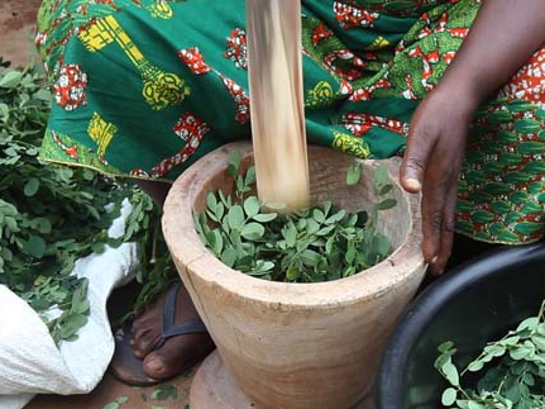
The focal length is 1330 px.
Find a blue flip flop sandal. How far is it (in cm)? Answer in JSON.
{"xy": [168, 331], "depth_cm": 145.9}
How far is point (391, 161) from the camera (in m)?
1.27
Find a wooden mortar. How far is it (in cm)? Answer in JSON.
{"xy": [299, 319], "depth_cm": 113.0}
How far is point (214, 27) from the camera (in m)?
1.25
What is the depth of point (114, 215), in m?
1.55
